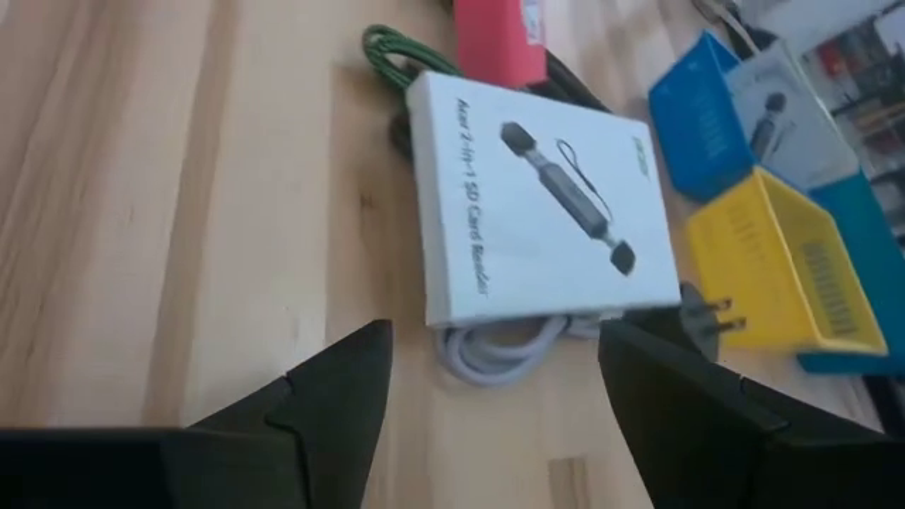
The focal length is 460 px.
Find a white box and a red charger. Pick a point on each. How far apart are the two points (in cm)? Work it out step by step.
White box: at (516, 263), depth ≈ 15.7 cm
Red charger: at (501, 48), depth ≈ 19.9 cm
Gap in the image plane ≈ 9.3 cm
Depth gap = 19.9 - 15.7 = 4.2 cm
Distance = √(gap in the image plane² + depth gap²) = √(9.3² + 4.2²) = 10.2 cm
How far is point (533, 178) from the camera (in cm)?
16.8
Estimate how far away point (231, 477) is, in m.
0.04
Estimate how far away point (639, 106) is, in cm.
35.7
